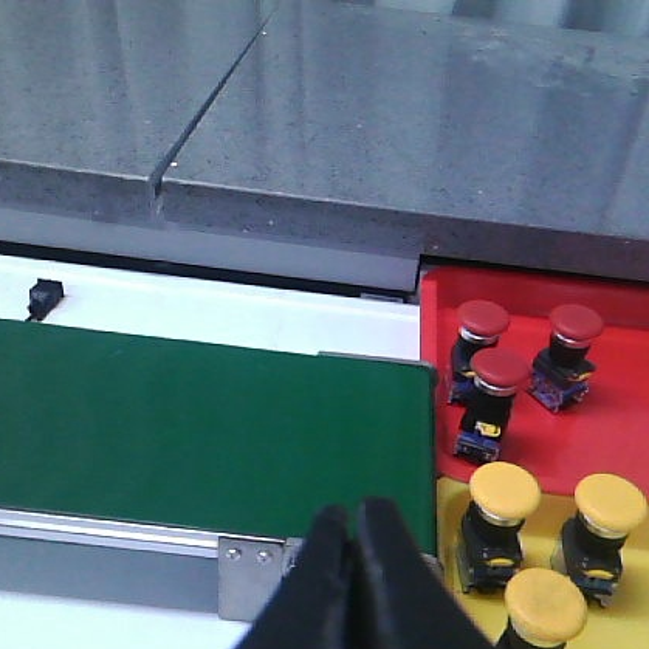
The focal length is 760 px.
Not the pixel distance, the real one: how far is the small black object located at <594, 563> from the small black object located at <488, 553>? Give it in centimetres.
5.8 cm
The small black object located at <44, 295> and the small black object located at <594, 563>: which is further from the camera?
the small black object located at <44, 295>
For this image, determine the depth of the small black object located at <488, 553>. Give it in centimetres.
42.0 cm
